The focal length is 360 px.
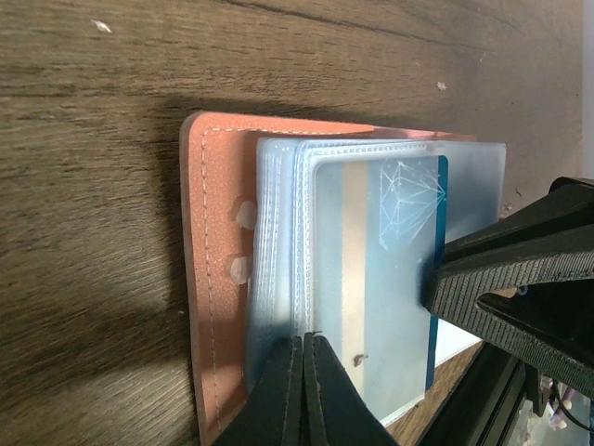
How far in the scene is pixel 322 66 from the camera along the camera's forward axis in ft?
0.368

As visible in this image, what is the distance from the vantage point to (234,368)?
0.085 meters

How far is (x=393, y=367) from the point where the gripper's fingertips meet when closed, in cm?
4.0

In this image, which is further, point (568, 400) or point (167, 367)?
point (568, 400)

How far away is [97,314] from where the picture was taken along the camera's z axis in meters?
0.068

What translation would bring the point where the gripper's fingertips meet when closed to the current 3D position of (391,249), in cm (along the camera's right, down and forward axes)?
(2.6, -2.8, 1.4)

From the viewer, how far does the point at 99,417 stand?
2.71 inches

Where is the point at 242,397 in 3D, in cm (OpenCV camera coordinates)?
(-1.4, 4.1, 8.7)

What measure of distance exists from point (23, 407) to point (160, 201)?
43 millimetres

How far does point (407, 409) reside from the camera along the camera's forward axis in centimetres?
12.7

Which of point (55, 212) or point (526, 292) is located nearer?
point (55, 212)

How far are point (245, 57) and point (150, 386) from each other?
0.079 meters

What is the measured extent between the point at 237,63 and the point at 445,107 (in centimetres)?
12.5

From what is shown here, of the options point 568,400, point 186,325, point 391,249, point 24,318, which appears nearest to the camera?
point 24,318

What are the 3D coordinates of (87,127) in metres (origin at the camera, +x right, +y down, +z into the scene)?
(-0.039, -0.018, 0.066)

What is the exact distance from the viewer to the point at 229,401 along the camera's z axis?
8.5 cm

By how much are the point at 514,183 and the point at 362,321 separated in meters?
0.227

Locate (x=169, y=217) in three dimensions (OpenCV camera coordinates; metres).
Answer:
(-0.028, -0.002, 0.078)

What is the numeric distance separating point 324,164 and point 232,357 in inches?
1.97

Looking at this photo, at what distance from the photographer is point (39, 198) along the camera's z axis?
6.1cm

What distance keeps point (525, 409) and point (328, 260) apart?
12.20 inches

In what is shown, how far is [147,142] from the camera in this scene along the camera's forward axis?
0.242 ft

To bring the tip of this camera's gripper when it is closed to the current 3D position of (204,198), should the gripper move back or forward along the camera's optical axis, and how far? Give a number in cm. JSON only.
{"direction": "back", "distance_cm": 1.9}

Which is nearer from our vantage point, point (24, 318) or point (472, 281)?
point (24, 318)

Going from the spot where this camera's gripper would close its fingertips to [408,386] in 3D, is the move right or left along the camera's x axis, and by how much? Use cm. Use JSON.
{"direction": "right", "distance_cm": 3.7}

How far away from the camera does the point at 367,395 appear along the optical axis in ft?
0.369

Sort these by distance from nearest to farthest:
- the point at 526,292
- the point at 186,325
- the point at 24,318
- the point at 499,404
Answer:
the point at 24,318 < the point at 186,325 < the point at 526,292 < the point at 499,404
